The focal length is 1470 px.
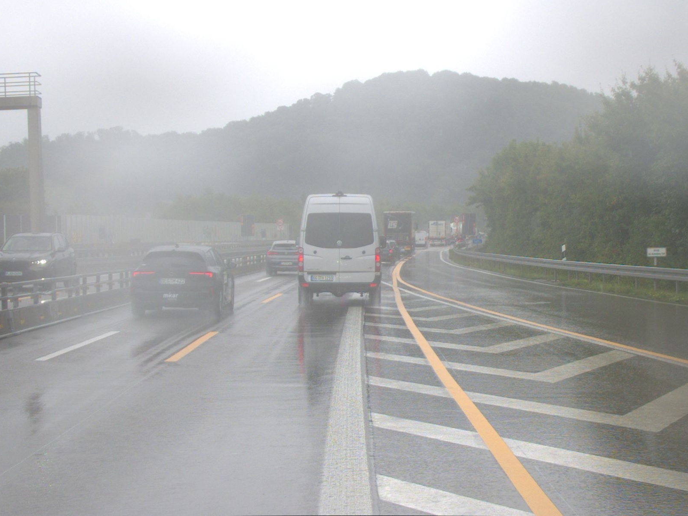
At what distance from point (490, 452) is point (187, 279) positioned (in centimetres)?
1768

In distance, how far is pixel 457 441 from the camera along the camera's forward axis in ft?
37.7

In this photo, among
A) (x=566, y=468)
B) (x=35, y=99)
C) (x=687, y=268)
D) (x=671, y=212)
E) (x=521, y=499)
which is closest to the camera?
(x=521, y=499)

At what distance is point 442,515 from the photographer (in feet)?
27.2

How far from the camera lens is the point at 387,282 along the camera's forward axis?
33.7 m

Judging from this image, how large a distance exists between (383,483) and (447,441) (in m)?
2.13

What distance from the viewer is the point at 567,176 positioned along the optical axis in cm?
7544

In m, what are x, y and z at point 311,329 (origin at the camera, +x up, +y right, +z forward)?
(-1.62, -0.75, 33.73)

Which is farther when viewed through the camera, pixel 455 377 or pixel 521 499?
pixel 455 377

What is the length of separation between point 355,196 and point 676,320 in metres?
12.0

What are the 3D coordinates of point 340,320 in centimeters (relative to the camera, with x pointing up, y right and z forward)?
(-142, -8, 3382)

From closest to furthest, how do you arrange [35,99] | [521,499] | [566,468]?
[521,499], [566,468], [35,99]

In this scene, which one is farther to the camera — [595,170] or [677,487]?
[595,170]

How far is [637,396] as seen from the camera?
41.1 metres

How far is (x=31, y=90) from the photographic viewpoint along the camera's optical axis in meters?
63.8

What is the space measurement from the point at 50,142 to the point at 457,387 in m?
50.5

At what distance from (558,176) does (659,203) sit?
2315 cm

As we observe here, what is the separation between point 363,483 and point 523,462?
1319 mm

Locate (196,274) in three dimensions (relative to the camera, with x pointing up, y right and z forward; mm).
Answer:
(-325, -2818, 28183)

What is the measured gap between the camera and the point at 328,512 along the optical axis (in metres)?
8.20

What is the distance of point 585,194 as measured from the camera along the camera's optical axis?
64.5 metres

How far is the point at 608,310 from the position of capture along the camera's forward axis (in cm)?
4142

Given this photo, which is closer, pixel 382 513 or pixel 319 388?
pixel 382 513
